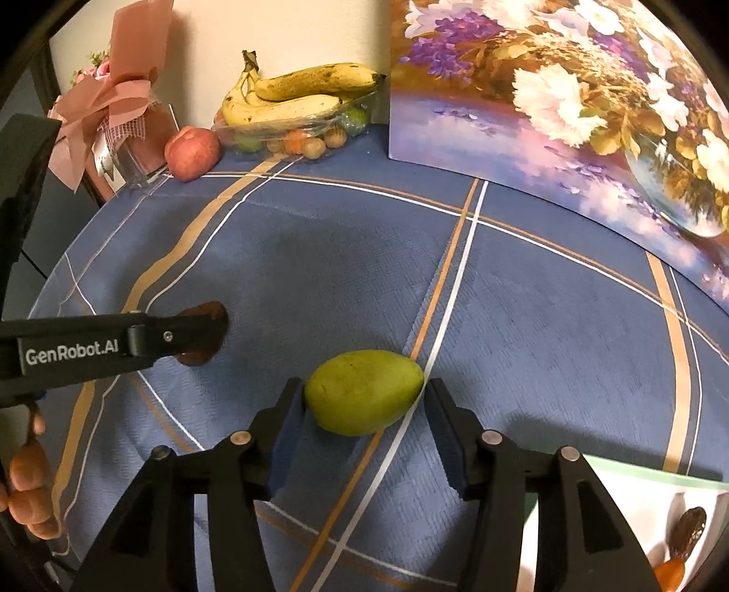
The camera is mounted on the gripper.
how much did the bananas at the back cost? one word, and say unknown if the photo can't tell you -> unknown
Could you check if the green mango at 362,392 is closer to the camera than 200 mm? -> Yes
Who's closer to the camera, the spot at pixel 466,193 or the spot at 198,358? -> spot at 198,358
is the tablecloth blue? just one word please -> yes
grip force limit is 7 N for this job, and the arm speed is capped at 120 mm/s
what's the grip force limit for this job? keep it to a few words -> 7 N
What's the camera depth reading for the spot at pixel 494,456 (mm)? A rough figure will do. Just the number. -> 65
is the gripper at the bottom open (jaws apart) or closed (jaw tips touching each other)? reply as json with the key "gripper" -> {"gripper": "open"}
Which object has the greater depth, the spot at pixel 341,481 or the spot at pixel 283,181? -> spot at pixel 283,181
